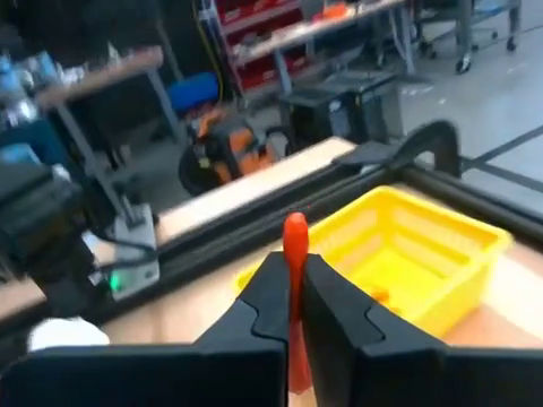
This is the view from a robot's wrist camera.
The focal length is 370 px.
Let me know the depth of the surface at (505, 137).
2075 millimeters.
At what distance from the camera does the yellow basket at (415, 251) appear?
299 millimeters.
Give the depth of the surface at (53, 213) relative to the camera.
300 millimeters.
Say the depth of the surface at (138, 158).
3040 millimeters.
